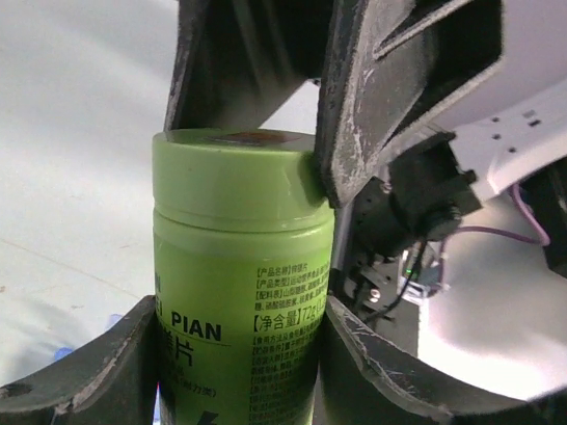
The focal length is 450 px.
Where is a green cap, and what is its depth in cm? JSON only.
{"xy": [235, 182], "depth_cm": 9.7}
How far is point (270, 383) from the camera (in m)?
0.11
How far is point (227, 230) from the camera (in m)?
0.10
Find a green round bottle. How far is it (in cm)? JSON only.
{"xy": [244, 215], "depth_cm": 9.9}
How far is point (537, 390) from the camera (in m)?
0.54
